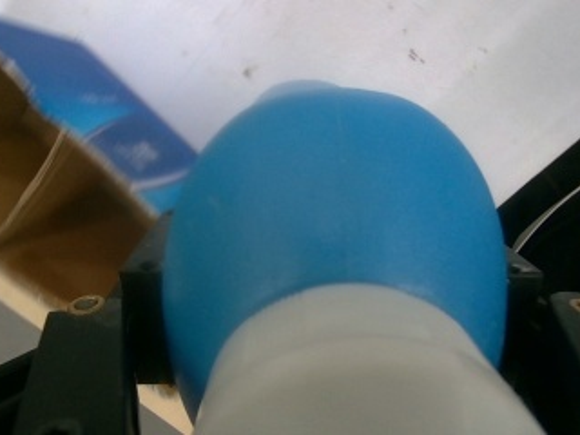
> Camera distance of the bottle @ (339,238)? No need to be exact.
7 cm.
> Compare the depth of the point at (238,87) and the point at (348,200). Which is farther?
The point at (238,87).
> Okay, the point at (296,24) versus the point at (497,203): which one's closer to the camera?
The point at (296,24).
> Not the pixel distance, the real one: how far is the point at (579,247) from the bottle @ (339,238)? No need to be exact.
47 cm.
